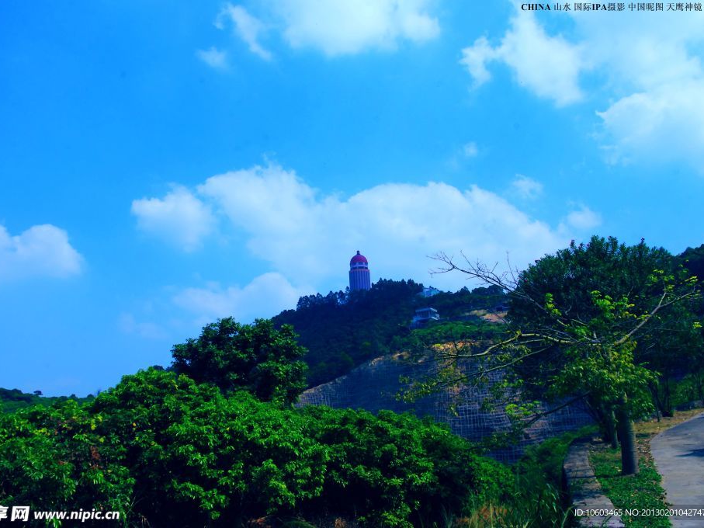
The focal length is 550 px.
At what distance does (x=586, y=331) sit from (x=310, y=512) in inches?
255

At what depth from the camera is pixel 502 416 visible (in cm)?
3235

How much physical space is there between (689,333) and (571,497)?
6.61 m

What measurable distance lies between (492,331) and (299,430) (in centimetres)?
2451

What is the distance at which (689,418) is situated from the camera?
20456 mm

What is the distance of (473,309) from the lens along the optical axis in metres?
63.9

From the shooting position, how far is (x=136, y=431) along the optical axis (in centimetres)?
1156

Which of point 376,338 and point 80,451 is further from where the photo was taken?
point 376,338

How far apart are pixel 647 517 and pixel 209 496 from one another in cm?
719

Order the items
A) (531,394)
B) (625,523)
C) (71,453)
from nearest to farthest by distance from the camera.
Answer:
1. (625,523)
2. (71,453)
3. (531,394)

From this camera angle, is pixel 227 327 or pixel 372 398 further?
pixel 372 398

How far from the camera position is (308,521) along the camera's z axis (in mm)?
10976

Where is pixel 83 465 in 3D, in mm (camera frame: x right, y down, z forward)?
(-4844, 3638, 9977)

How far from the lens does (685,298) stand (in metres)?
12.1

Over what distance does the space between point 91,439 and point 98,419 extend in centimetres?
80

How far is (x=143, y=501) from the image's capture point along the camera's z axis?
35.4 ft

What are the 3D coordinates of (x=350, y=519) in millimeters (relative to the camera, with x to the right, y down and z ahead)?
(-32, 5116, 11075)

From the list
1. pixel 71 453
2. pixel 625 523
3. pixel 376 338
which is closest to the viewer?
pixel 625 523

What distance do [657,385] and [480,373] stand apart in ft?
51.9

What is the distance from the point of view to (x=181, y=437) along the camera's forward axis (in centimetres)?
1077

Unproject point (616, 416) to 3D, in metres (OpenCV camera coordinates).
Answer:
(5.48, 3.16, 11.43)

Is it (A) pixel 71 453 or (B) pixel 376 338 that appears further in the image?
(B) pixel 376 338

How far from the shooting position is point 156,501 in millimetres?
10841
